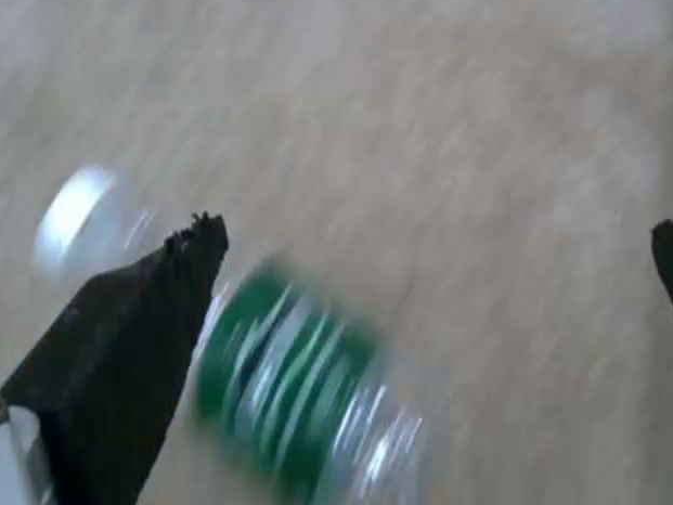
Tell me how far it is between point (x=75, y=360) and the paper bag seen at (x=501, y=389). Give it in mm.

Not in view

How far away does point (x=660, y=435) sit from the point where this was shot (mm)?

About 238 mm

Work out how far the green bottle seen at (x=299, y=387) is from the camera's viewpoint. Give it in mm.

About 223 mm

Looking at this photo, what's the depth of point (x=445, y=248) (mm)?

About 274 mm

